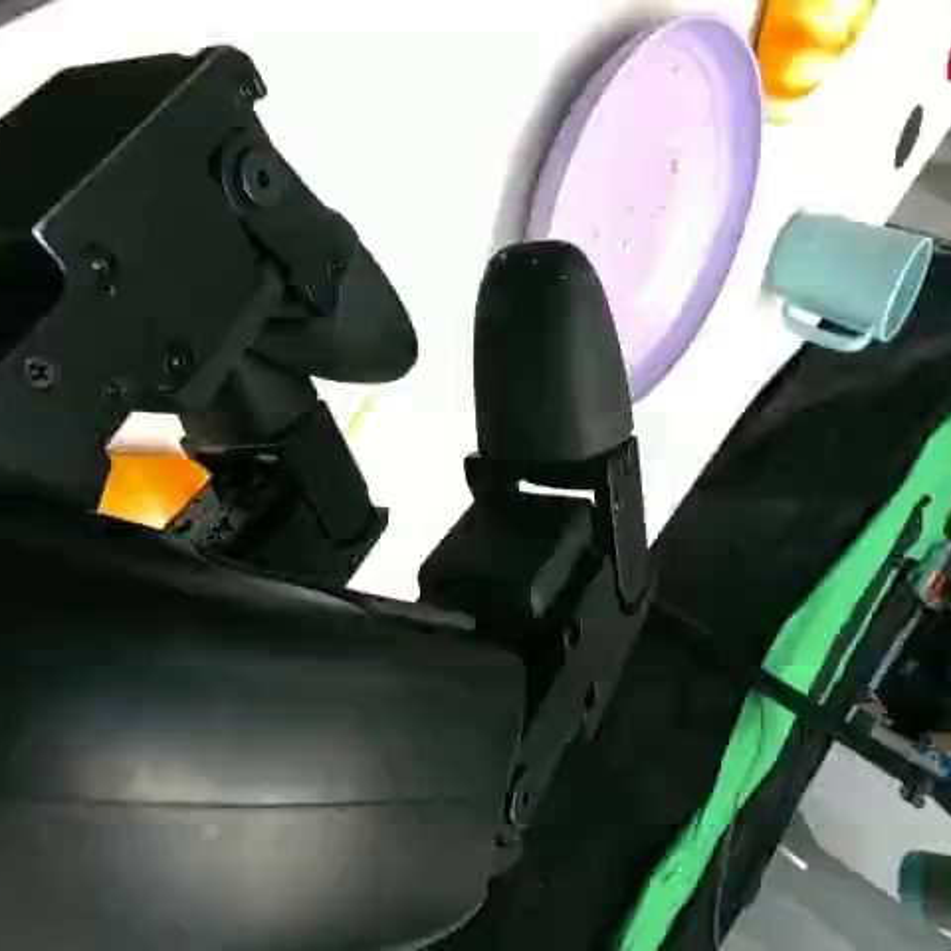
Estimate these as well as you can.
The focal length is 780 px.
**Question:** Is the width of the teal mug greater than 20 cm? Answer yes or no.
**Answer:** No

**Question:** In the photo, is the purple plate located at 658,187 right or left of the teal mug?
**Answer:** Left

